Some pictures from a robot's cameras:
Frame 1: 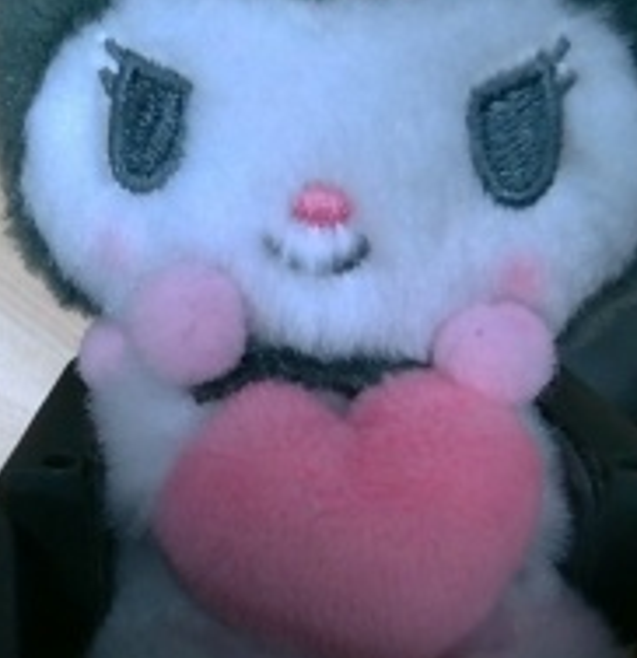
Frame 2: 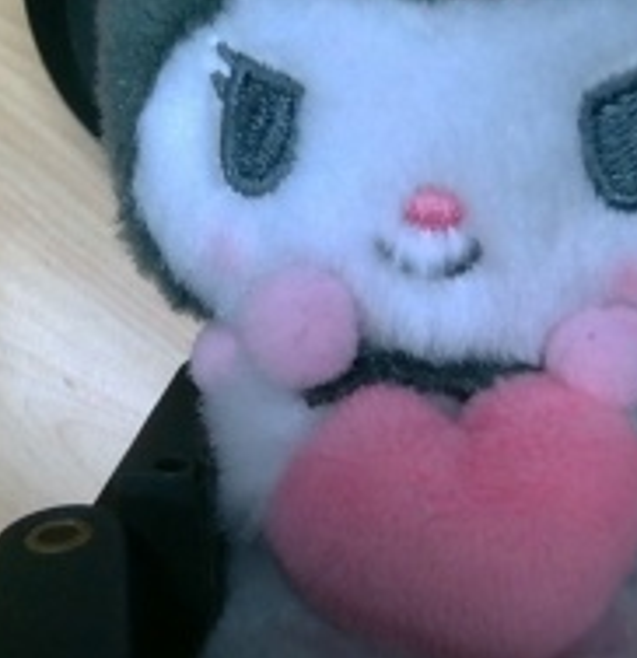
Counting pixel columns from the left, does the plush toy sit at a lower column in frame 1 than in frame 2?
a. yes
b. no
a. yes
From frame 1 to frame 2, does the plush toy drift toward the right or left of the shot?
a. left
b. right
b. right
